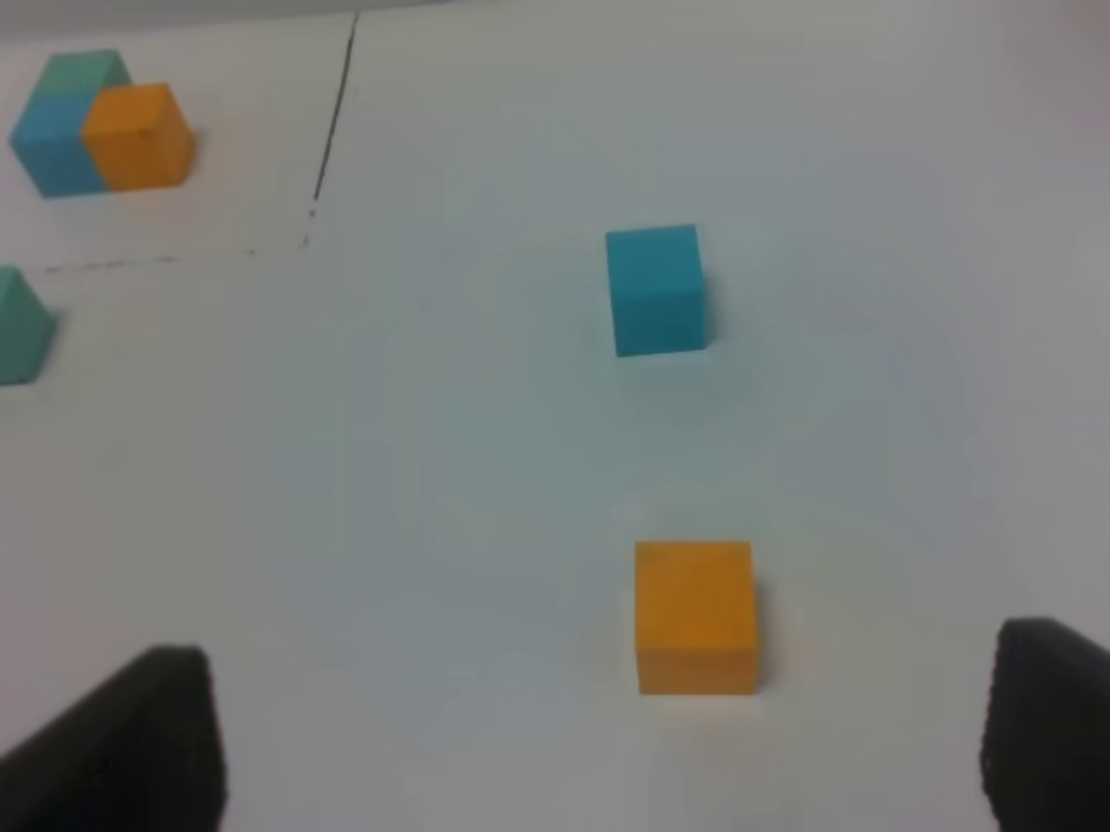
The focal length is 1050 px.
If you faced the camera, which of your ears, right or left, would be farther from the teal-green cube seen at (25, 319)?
Left
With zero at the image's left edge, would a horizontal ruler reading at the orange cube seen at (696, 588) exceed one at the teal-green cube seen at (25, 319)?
Yes
